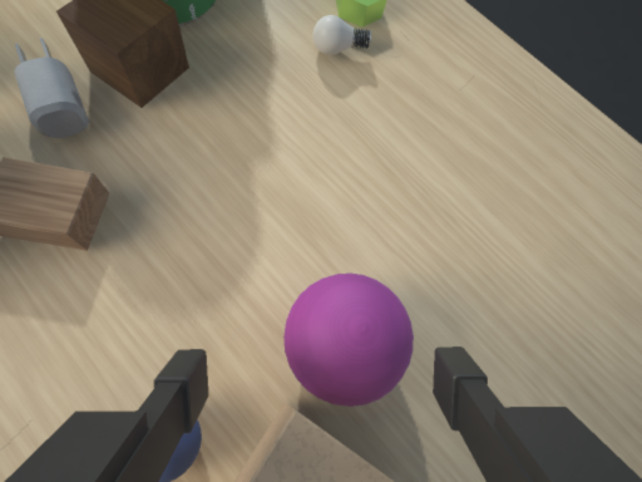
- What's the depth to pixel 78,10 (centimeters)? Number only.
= 20.5
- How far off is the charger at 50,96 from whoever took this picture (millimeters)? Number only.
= 203
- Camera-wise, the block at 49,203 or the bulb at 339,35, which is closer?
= block
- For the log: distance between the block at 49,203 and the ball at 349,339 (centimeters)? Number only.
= 15.4
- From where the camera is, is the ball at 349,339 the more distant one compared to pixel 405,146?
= nope
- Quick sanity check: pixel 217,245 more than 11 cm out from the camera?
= yep
